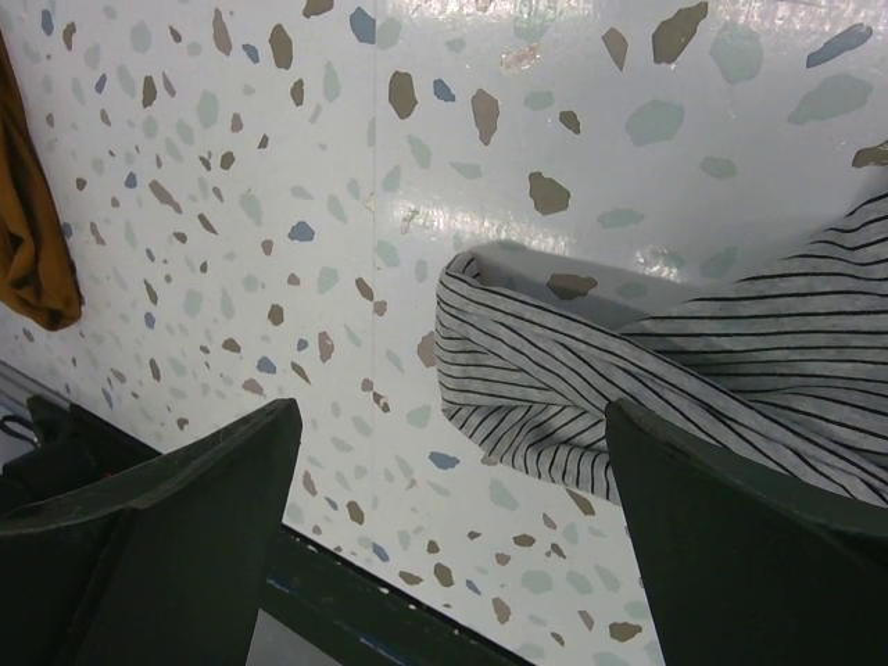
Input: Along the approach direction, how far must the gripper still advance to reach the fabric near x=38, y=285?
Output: Estimated 221 mm.
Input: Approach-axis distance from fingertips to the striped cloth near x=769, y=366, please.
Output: Looks like 26 mm.
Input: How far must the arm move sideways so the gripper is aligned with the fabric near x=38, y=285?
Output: Best guess: 324 mm left.
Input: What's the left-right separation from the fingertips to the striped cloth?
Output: Best guess: 105 mm right.
